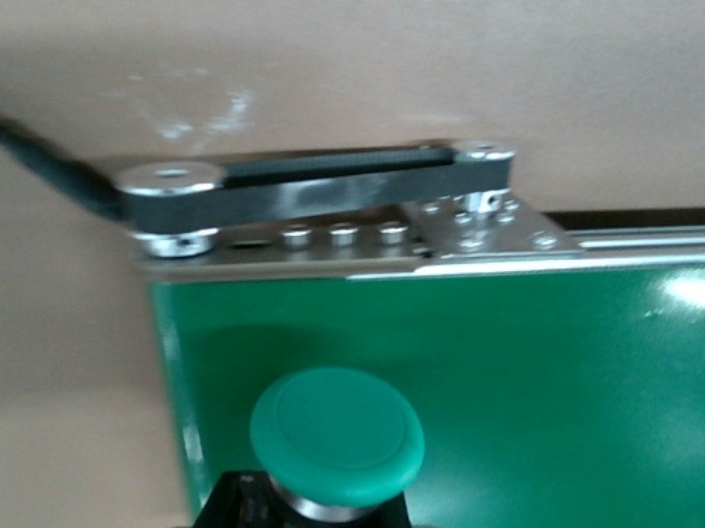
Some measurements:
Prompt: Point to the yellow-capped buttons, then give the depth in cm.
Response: I'd need a view that shows the yellow-capped buttons, and this one doesn't.

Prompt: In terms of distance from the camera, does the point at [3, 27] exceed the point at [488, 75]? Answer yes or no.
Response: No.

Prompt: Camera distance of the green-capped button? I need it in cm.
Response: 12.8 centimeters.

